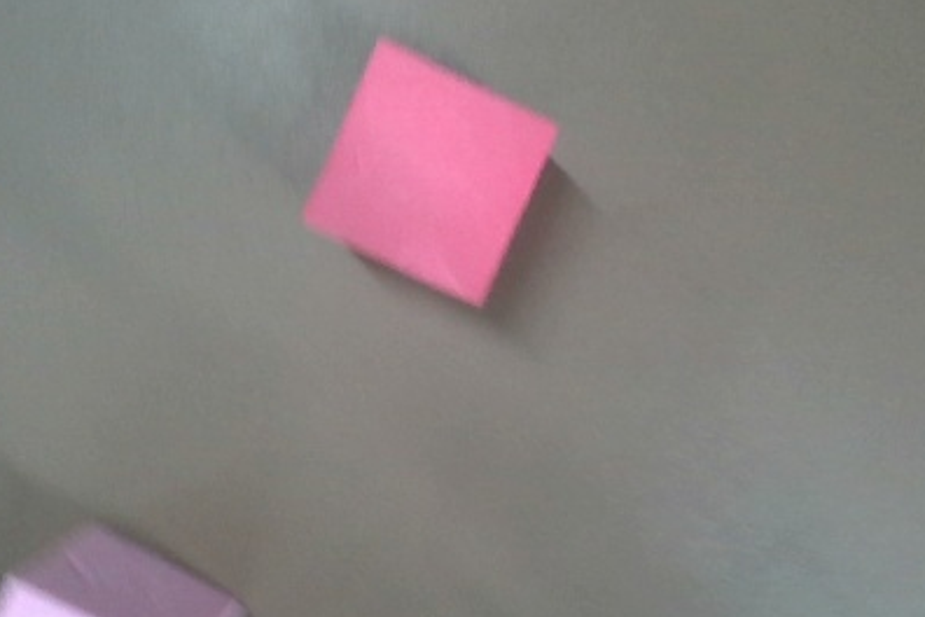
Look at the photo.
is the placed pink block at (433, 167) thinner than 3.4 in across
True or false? True
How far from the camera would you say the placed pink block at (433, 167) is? Its depth is about 27.0 cm.
